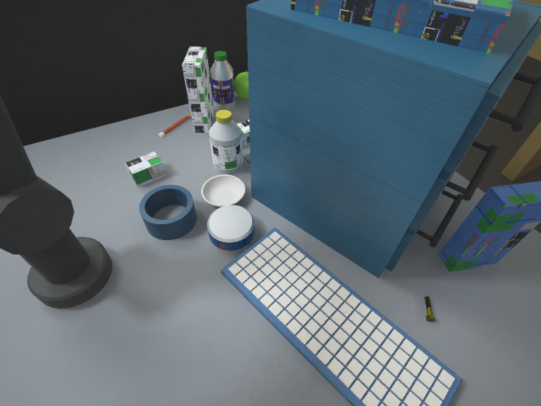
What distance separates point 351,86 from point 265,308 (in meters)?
0.335

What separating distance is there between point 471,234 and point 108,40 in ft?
2.938

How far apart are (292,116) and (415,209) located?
208 mm

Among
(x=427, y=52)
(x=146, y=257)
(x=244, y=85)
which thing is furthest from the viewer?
(x=244, y=85)

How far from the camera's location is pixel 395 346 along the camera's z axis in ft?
1.485

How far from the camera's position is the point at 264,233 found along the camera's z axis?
598 millimetres

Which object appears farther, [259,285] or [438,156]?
[259,285]

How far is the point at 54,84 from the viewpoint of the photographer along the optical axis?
79.5 centimetres

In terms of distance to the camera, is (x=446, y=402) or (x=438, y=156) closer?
(x=438, y=156)

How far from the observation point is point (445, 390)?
1.369ft

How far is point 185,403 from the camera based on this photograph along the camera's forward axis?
0.415m

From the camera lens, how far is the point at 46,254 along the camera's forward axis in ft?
1.410

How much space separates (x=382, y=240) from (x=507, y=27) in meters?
0.305

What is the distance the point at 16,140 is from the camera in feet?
1.134

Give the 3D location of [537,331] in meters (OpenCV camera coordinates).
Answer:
(0.411, 0.197, 0.490)

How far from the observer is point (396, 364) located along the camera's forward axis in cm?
43.7

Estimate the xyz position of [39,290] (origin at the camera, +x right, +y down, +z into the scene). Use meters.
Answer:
(-0.345, 0.131, 0.475)
